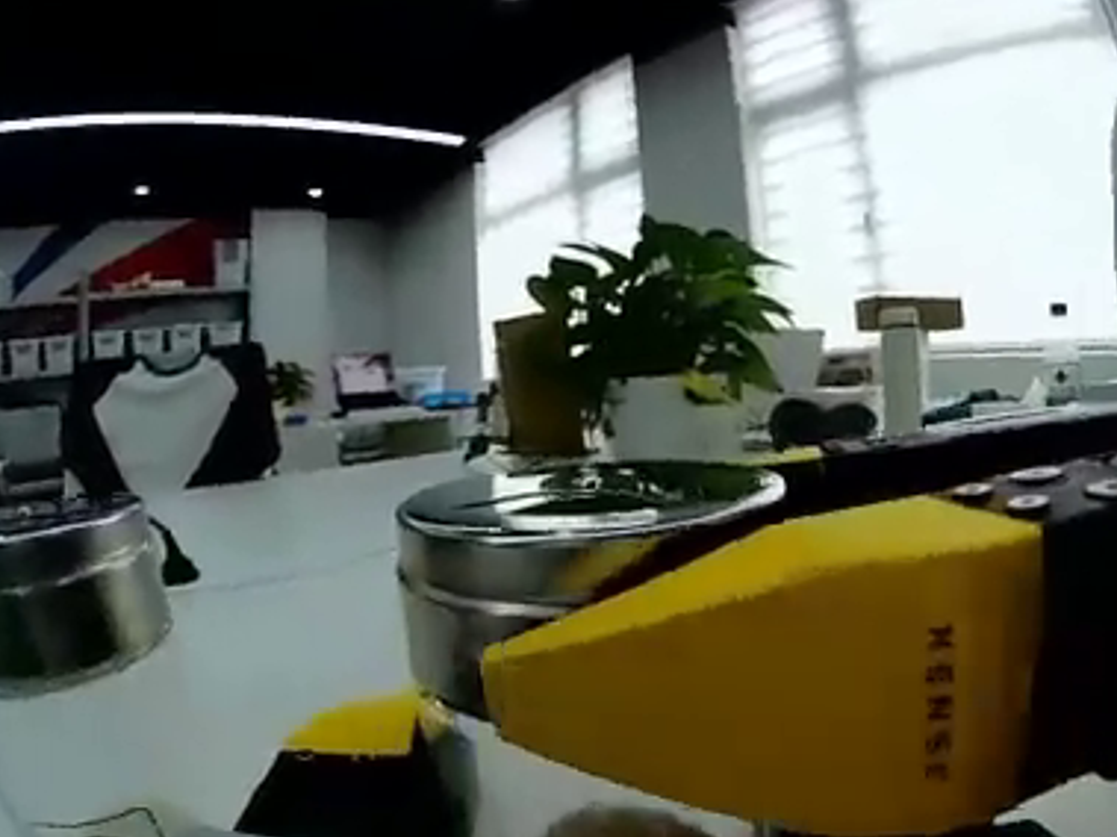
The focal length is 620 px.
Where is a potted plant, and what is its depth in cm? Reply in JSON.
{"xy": [664, 319], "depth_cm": 85.7}
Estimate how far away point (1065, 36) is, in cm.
143.7
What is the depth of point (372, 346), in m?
5.12
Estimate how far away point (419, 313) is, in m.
5.01
